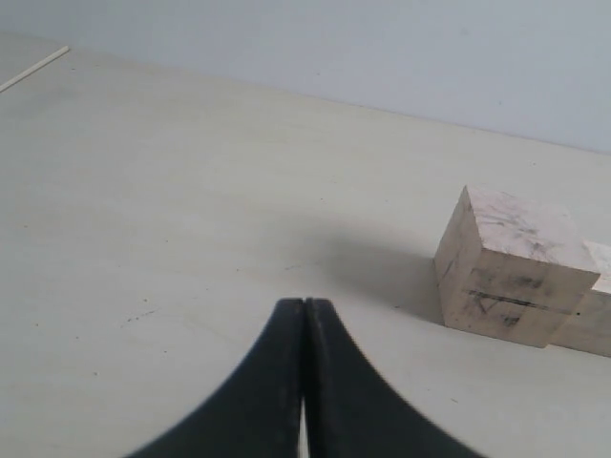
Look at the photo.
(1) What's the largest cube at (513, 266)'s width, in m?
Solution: 0.108 m
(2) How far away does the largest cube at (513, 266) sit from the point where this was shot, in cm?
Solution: 30.4 cm
